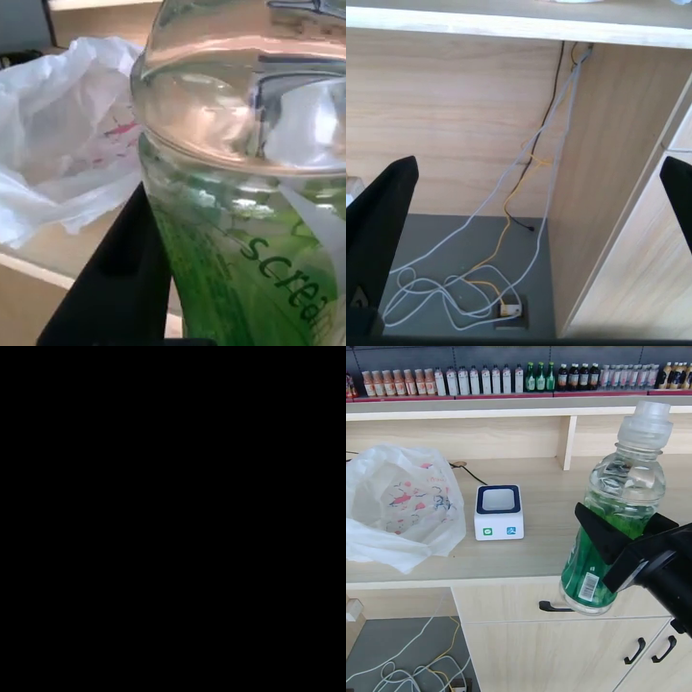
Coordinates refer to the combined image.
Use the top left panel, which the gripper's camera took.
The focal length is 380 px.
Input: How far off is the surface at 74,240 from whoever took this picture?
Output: Depth: 16.3 inches.
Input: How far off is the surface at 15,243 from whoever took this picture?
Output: Depth: 13.4 inches.
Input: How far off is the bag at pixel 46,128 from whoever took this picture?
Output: Depth: 20.9 inches.
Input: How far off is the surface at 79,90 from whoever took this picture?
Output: Depth: 22.3 inches.
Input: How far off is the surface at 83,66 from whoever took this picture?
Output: Depth: 21.7 inches.
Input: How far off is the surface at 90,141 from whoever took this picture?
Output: Depth: 23.5 inches.
